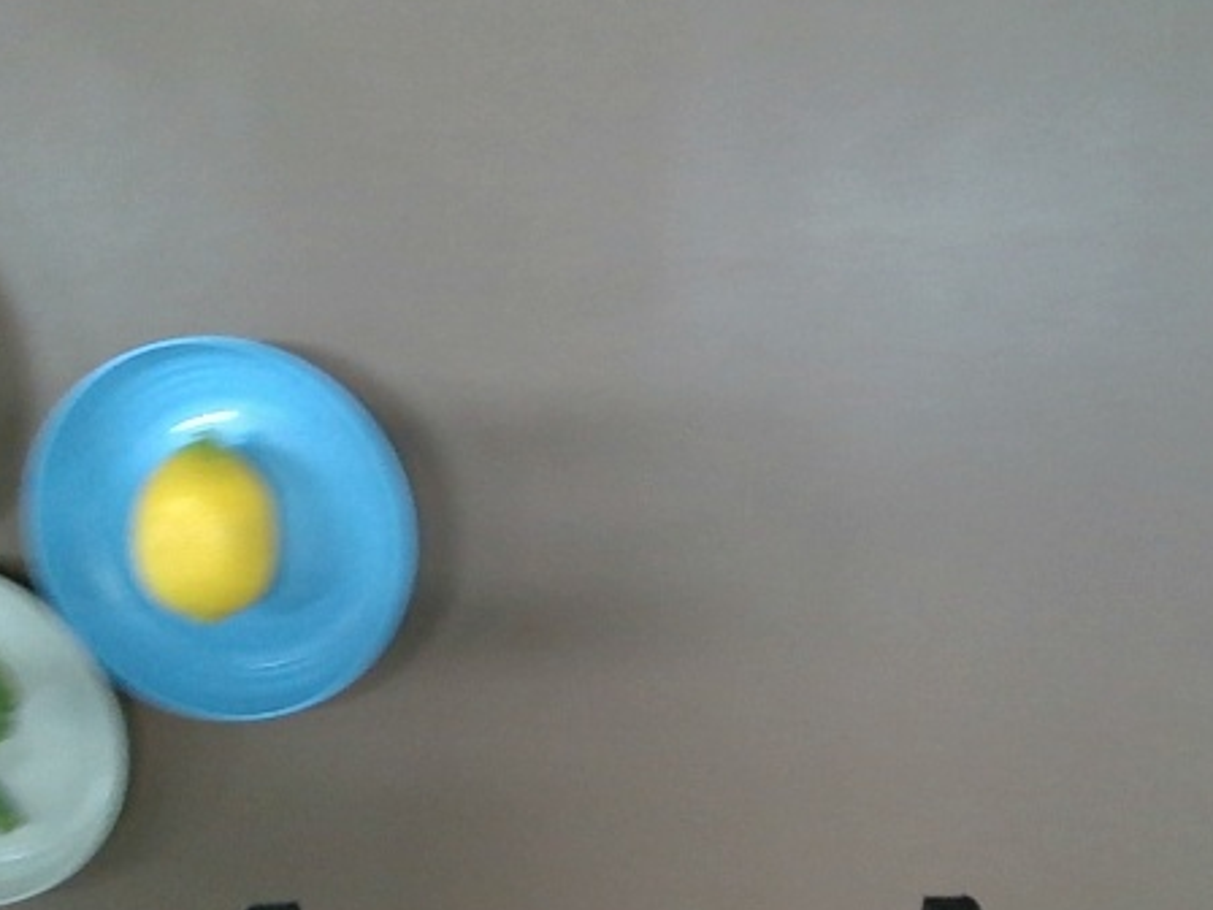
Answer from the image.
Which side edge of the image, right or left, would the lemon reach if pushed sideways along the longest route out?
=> right
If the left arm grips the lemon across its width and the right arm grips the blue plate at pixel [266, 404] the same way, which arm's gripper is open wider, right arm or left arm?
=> right arm
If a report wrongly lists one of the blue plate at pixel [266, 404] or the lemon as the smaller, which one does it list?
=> the blue plate
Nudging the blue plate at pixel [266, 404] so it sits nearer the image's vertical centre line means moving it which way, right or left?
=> right
